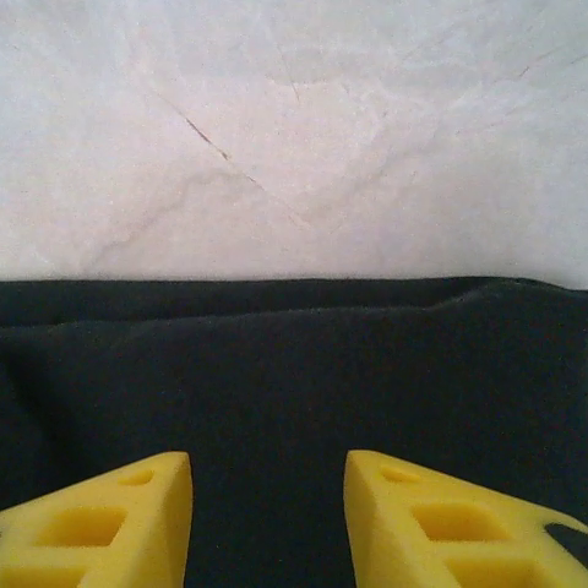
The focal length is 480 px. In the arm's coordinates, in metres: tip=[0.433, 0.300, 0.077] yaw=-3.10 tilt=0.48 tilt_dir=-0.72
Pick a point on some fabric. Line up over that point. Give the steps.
Fabric: at (26, 388)
Going straight down, the gripper lands at: (322, 402)
Offset right in the image ≈ -0.097 m
Offset up in the image ≈ -0.003 m
Image right, in the arm's axes = (cos(yaw), sin(yaw)) = (cos(-3.10), sin(-3.10)) = (-0.999, -0.042)
Image up, in the arm's axes = (-sin(yaw), cos(yaw)) = (0.042, -0.999)
Move = offset right × image right + offset up × image up = -0.097 × (-0.999, -0.042) + (-0.003) × (0.042, -0.999) = (0.097, 0.007) m
Target = tip + move = (0.433, 0.300) + (0.097, 0.007) = (0.530, 0.307) m
Distance to move = √(0.097² + 0.007²) = 0.097 m
Already lined up (within 0.02 m)? 0.097 ≥ 0.02, so no
